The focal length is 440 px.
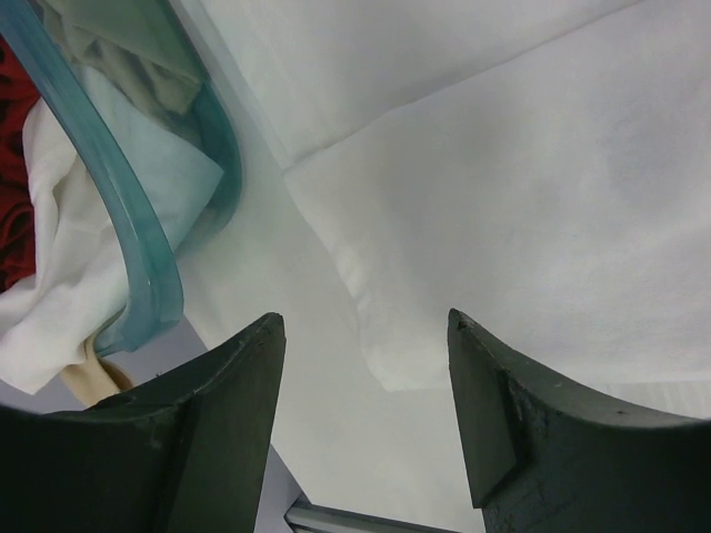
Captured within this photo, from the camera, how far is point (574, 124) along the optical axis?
5.43 inches

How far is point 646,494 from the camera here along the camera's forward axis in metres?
0.047

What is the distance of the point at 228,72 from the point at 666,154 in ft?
0.588

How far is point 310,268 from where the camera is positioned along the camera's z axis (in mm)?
235

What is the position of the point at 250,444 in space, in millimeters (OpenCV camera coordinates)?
(-27, 43, 105)

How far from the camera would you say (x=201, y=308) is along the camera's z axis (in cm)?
31.8

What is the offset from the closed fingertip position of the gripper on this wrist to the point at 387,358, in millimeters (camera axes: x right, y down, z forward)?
(13, 31, 89)

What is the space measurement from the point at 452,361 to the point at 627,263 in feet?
0.236

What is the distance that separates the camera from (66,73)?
0.436ft

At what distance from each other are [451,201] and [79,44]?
163mm

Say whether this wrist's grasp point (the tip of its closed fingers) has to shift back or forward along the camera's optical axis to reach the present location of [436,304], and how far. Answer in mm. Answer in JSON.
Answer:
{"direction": "forward", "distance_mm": 53}

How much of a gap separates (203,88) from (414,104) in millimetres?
108

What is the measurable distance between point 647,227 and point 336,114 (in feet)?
0.404

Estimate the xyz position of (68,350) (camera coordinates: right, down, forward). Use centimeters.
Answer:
(-14.6, 4.1, 21.4)

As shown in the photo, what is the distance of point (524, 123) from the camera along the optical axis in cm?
14.6

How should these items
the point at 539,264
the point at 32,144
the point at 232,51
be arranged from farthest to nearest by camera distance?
the point at 32,144 → the point at 232,51 → the point at 539,264

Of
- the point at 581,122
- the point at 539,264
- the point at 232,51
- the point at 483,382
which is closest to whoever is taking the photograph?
the point at 483,382

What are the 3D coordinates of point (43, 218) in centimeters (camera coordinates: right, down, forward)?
(-16.8, -2.6, 22.7)

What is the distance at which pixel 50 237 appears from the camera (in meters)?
0.229

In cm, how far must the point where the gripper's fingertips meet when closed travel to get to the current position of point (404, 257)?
5.8

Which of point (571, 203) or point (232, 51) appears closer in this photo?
point (571, 203)

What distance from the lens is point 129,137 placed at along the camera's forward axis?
0.722ft

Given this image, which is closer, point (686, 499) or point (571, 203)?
point (686, 499)

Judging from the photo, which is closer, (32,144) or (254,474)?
(254,474)

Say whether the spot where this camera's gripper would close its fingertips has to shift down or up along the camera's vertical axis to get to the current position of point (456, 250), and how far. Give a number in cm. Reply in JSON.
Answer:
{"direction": "up", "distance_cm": 2.6}

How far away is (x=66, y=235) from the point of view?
23.2 cm

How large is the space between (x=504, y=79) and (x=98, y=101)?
0.212 metres
